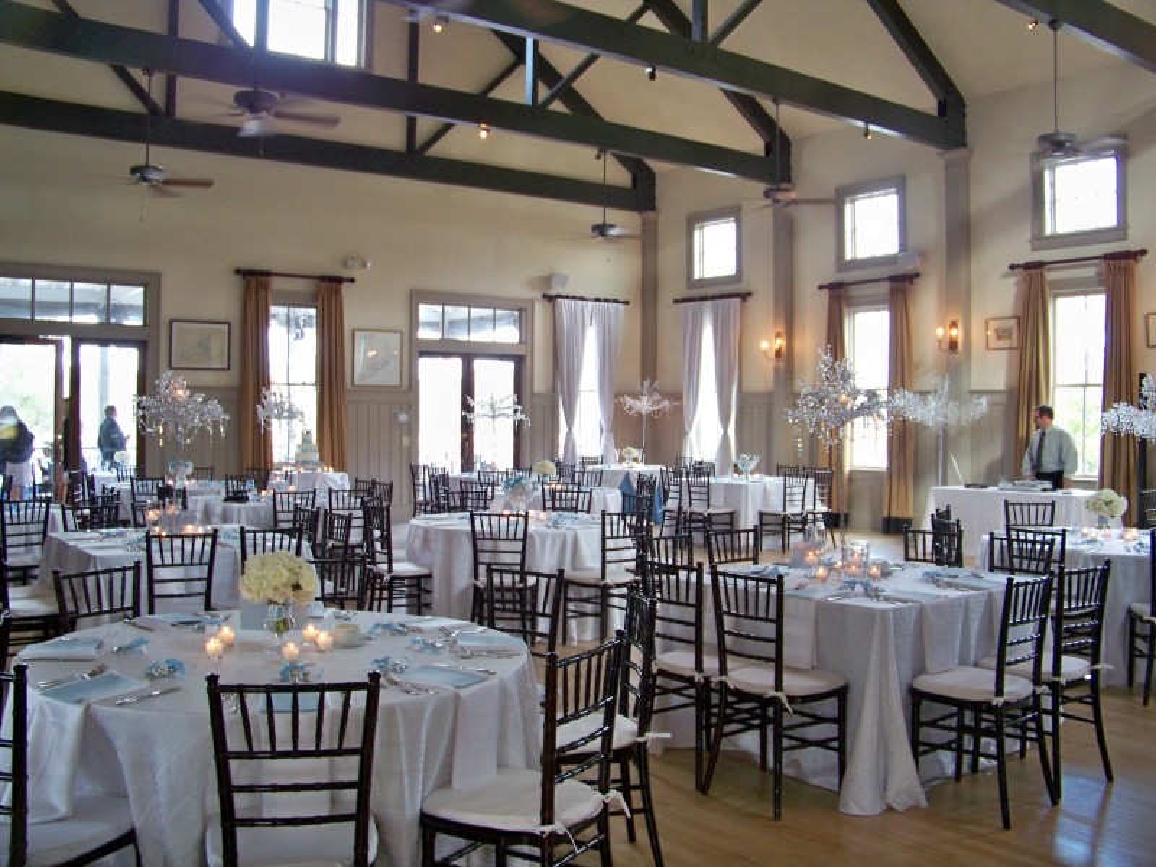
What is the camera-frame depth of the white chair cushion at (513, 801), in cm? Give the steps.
Opposite edges: (426, 798), (603, 807)
Actual size across the line of sight ≈ 48.4 cm
Size in pixels = √((603 - 426)² + (807 - 798)²) = 177 px
Focal length ≈ 1100 px
Depth = focal length × actual size / size in pixels = 1100 × 48.4 / 177 = 300.8 cm
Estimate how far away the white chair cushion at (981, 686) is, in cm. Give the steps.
Opposite edges: (916, 677), (1034, 692)
Actual size across the line of sight ≈ 46.7 cm
Size in pixels = √((1034 - 916)² + (692 - 677)²) = 119 px
Depth = focal length × actual size / size in pixels = 1100 × 46.7 / 119 = 431.7 cm
